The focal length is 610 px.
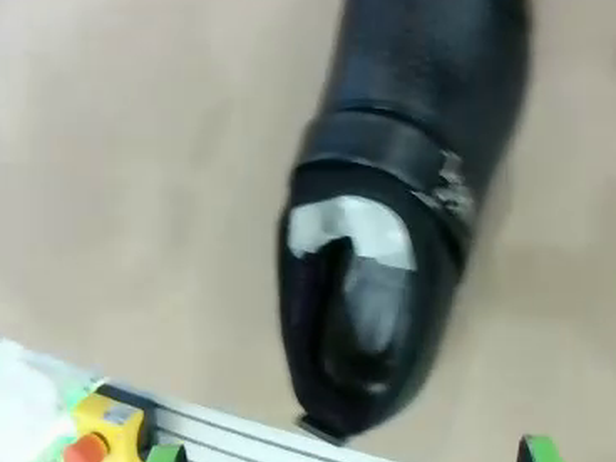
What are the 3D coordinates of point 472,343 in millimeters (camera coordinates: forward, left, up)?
(309, -87, -59)

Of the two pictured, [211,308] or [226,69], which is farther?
[211,308]

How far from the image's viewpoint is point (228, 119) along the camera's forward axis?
13.25 inches

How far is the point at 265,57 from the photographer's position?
318 mm

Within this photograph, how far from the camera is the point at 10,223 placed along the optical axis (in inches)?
17.27

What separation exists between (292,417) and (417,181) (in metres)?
0.21

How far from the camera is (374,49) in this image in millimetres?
231

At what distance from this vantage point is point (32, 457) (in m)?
0.60

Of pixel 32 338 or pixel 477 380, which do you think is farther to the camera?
pixel 32 338

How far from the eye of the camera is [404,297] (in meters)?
0.23

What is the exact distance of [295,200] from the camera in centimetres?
23.1

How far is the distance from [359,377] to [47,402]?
0.54m

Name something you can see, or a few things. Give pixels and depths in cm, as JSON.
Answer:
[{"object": "shoe", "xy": [397, 153], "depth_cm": 21.4}]

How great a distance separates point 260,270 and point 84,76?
0.17 m

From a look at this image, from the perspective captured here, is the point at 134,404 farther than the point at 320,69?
Yes

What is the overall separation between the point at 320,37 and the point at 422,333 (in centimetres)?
16.1

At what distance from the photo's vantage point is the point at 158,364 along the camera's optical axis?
1.334 feet

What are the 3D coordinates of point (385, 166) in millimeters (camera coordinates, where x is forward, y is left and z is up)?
(212, -27, 23)
